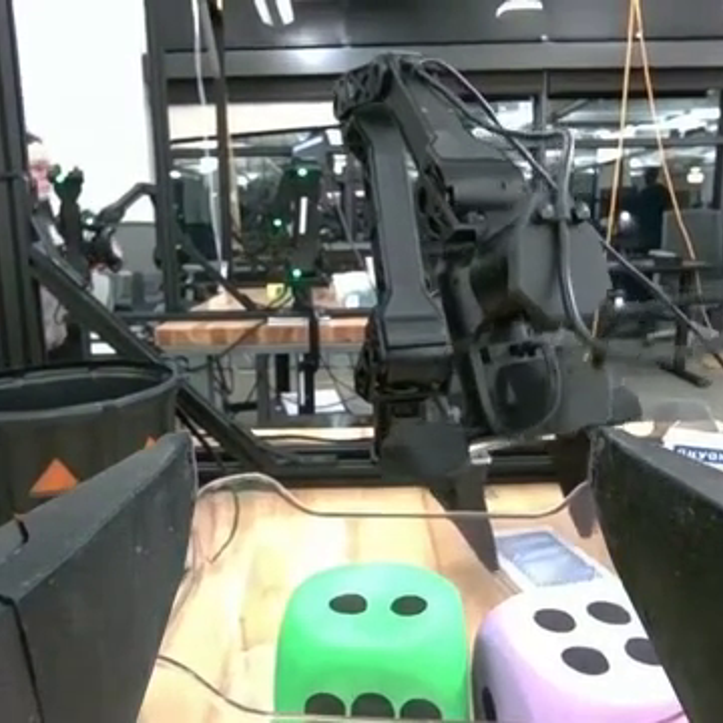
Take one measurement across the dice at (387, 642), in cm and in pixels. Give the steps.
Physical size ≈ 8.1 cm
Edges: (278, 642), (466, 642)
Apparent size = 466 − 278 = 188 px
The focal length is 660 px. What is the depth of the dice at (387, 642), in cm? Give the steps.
Distance from the camera = focal length × physical size ÷ apparent size = 660 × 8.1 ÷ 188 = 28.4 cm
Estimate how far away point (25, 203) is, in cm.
57.8
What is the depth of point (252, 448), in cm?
62.3
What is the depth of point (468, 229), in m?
0.42
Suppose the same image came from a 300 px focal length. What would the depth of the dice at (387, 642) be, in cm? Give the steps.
Distance from the camera = focal length × physical size ÷ apparent size = 300 × 8.1 ÷ 188 = 12.9 cm
